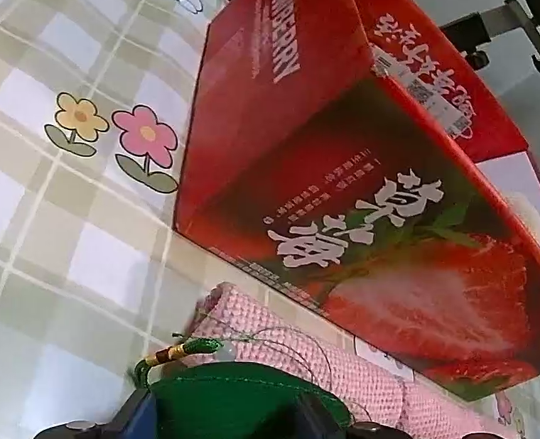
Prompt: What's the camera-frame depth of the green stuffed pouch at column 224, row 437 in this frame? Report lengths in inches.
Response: 5.6 inches

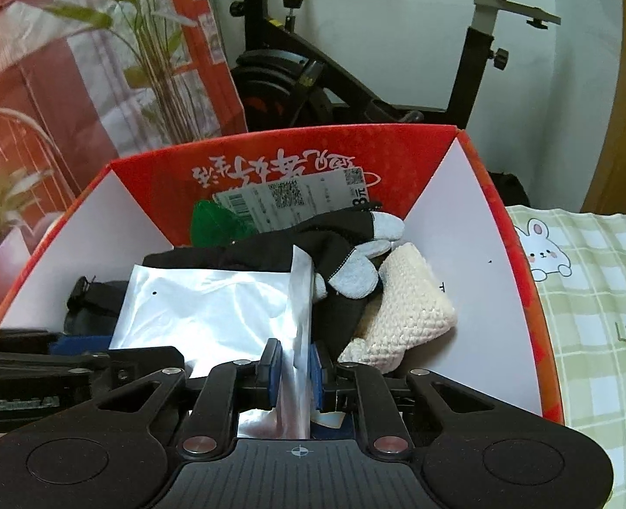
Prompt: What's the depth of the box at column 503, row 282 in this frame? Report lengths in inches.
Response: 4.9 inches

